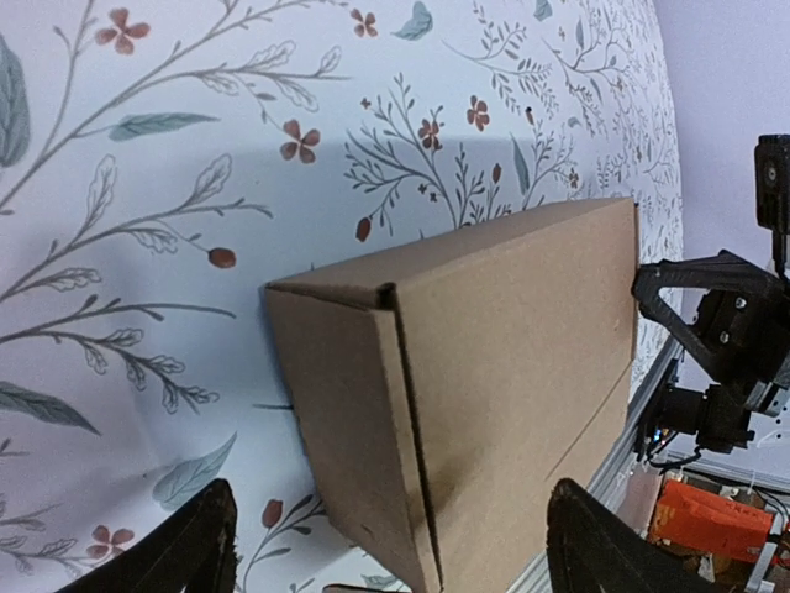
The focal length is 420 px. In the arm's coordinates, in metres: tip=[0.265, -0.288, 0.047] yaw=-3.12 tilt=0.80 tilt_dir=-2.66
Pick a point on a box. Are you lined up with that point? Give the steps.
Box: at (457, 363)
Going straight down, the gripper lands at: (389, 506)
Gap right in the image ~ 0.017 m
Gap up in the image ~ 0.035 m
Image right, in the arm's axes = (cos(yaw), sin(yaw)) = (cos(-3.12), sin(-3.12)) = (-1.000, -0.022)
Image up, in the arm's axes = (-sin(yaw), cos(yaw)) = (0.022, -1.000)
Move = gap right * image right + gap up * image up = 0.017 * (-1.000, -0.022) + 0.035 * (0.022, -1.000) = (-0.016, -0.035) m
Goal = tip + move = (0.265, -0.288) + (-0.016, -0.035) = (0.249, -0.323) m
Distance to move = sqrt((-0.016)**2 + (-0.035)**2) = 0.038 m
Lined up (within 0.02 m)? 0.038 >= 0.02, so no
